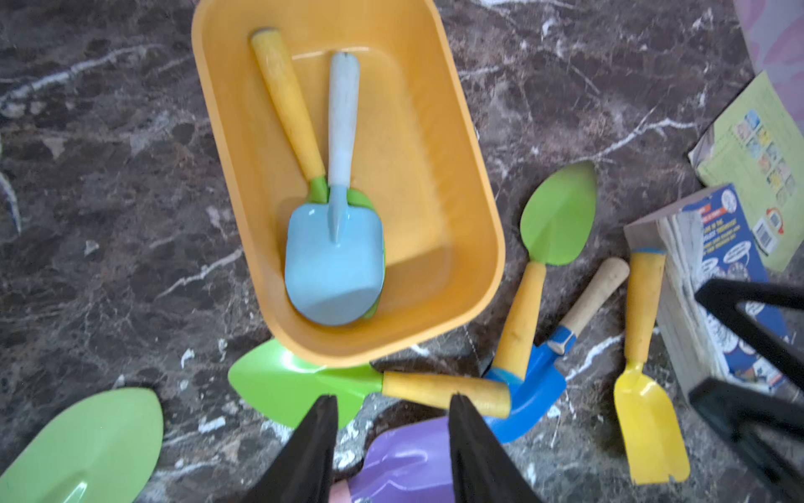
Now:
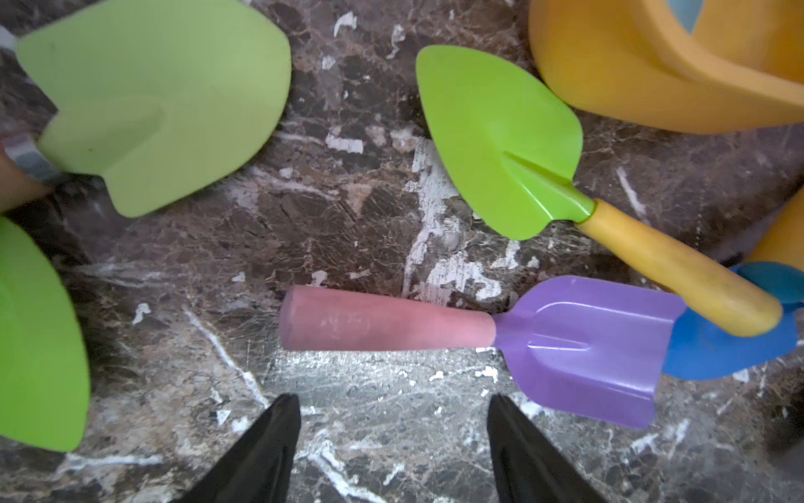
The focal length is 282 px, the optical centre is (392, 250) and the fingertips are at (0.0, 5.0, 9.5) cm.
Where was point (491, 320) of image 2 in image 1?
[346, 487]
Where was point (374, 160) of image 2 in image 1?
[235, 423]
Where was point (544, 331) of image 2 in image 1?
[398, 466]
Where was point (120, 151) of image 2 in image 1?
out of view
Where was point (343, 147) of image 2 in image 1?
[212, 427]
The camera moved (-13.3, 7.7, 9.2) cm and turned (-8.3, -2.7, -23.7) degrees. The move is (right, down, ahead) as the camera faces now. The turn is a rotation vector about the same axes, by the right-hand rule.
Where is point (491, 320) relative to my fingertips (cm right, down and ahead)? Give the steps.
Match in image 1: (346, 487)
Lens distortion: small
Corrected for the turn = (346, 487) rotated by (8.3, 2.7, 23.7) degrees = (289, 393)
Disparity in x = 289 − 491 = -202 px
Pixels from centre = 289 − 392 = -103 px
Depth = (focal length × move right − pixels from centre × move ahead) ÷ disparity = (282 × (-13.3) − (-103) × 9.2) ÷ (-202) = (-3750.6 − (-947.6)) ÷ (-202) = -2803 ÷ (-202) = 13.9 cm
Right of the camera ≈ 4.9 cm
Down from the camera ≈ 3.2 cm
Offset = (right, down, depth) − fingertips = (4.9, 3.2, 13.9) − (0.0, 5.0, 9.5) = (4.9, -1.8, 4.4) cm
Between the fingers? no
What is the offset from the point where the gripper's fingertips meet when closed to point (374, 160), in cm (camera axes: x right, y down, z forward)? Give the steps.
Match in image 1: (235, 423)
Lens distortion: small
Corrected for the turn = (235, 423) rotated by (8.3, 2.7, 23.7) degrees = (217, 302)
Disparity in x = 217 − 374 = -157 px
Pixels from centre = 217 − 392 = -175 px
Depth = (focal length × move right − pixels from centre × move ahead) ÷ disparity = (282 × (-13.3) − (-175) × 9.2) ÷ (-157) = (-3750.6 − (-1610)) ÷ (-157) = -2140.6 ÷ (-157) = 13.6 cm
Right of the camera ≈ -0.8 cm
Down from the camera ≈ -4.1 cm
Offset = (right, down, depth) − fingertips = (-0.8, -4.1, 13.6) − (0.0, 5.0, 9.5) = (-0.8, -9.1, 4.1) cm
Between the fingers? no
